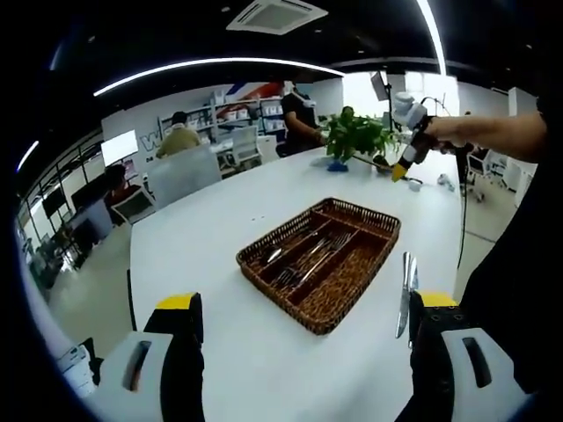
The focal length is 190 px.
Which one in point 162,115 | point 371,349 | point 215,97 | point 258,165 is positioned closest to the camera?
point 371,349

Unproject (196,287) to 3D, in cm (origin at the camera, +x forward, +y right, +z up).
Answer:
(37.2, -24.6, -17.1)

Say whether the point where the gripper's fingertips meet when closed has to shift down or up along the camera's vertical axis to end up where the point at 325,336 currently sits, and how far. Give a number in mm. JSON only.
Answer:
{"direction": "down", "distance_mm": 152}

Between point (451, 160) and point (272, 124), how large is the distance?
4.638 meters

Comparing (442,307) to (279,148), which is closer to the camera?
(442,307)

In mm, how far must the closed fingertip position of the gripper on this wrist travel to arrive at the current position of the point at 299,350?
208

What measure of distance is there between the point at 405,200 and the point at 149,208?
6.196ft

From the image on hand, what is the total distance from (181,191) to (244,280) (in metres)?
0.865

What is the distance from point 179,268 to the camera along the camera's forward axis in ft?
1.414

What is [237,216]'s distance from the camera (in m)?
0.649

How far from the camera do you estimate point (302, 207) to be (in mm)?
664

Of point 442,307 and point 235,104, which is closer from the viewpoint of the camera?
point 442,307

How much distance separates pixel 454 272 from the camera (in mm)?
314

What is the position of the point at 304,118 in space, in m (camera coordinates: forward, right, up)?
(1.491, 0.048, 0.876)

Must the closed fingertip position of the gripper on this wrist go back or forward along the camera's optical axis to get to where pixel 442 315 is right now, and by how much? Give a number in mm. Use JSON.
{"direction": "back", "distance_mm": 62}

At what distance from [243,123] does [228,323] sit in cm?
537.4

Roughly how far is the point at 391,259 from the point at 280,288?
10.48 inches

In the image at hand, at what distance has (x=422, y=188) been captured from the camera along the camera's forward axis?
70.8cm

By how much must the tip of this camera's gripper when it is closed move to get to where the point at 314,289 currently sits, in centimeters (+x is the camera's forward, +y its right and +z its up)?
(22.7, 3.3, -9.6)

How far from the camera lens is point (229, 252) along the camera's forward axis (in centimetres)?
48.1

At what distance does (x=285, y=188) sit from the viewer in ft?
2.711

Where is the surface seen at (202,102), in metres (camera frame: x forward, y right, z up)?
(3.848, -2.631, 3.112)

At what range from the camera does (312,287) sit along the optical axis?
347 mm

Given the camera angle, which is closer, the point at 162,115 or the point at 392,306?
the point at 392,306

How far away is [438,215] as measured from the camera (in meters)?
0.518

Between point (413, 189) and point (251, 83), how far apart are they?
5.602 m

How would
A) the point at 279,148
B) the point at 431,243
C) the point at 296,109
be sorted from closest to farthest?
the point at 431,243, the point at 296,109, the point at 279,148
